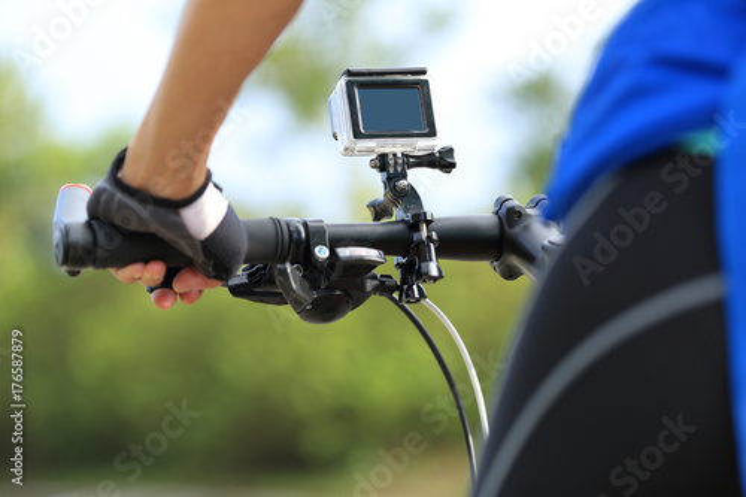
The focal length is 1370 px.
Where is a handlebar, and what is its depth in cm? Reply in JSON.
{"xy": [260, 236], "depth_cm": 81.7}
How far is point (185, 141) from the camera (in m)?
0.676
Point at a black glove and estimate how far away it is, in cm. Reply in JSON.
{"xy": [176, 221], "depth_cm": 71.4}
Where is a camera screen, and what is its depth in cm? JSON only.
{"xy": [390, 109], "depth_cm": 95.9}
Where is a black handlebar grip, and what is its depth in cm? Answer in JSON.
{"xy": [152, 248], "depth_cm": 75.3}
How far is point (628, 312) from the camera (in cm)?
55.0
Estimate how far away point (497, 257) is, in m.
0.901
